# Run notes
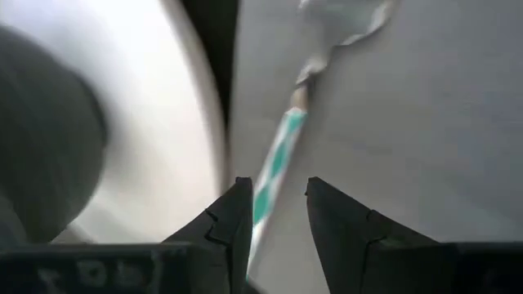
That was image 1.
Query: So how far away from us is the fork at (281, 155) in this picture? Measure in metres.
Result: 0.130m.
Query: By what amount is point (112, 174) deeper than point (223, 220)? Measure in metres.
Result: 0.154m.
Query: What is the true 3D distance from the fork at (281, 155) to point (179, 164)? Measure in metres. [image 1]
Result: 0.072m.
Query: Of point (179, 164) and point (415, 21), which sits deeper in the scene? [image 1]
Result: Point (179, 164).
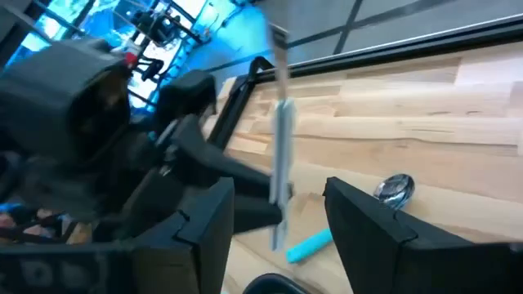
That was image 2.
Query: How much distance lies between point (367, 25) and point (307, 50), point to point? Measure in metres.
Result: 0.524m.
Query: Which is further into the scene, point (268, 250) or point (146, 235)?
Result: Point (268, 250).
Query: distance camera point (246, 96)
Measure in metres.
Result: 0.685m.
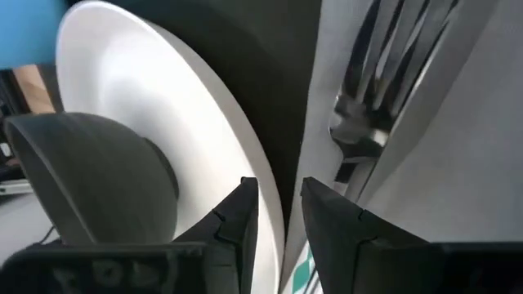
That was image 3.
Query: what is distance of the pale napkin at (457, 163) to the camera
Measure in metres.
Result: 0.091m.
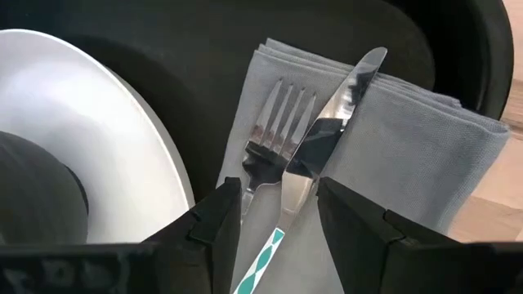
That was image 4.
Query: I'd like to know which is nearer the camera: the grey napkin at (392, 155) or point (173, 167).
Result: The grey napkin at (392, 155).
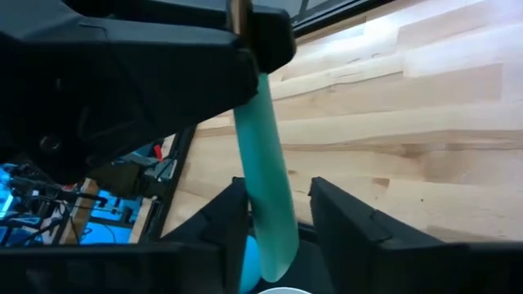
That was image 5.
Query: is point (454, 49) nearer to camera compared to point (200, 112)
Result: No.
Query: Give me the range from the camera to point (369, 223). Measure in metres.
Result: 0.068m.
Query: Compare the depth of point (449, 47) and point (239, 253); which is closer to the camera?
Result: Point (239, 253).
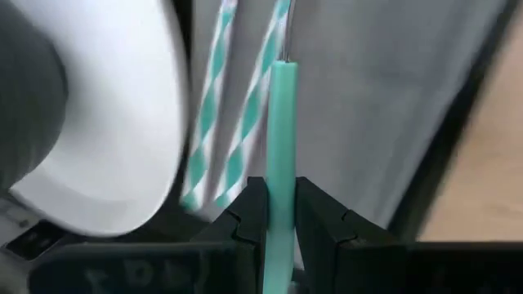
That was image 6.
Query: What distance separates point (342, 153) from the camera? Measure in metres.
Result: 0.139m.
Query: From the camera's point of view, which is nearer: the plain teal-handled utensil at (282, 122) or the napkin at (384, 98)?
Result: The plain teal-handled utensil.
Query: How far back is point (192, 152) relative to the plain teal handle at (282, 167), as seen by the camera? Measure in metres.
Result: 0.071m.
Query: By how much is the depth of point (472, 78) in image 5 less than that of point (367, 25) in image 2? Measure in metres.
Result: 1.525m.
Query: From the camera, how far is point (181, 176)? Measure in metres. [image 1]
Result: 0.173m.
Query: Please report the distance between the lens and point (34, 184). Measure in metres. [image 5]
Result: 1.425m.
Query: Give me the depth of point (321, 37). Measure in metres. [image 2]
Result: 2.138m.
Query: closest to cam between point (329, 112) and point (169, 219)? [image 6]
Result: Point (329, 112).
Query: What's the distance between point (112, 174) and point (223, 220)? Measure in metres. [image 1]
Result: 0.192m.
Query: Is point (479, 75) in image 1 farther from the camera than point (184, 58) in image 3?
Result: No.
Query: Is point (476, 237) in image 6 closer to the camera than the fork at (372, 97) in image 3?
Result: No.
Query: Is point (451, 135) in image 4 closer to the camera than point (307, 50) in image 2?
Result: Yes.
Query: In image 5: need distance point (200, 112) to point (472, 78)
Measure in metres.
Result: 0.331m.
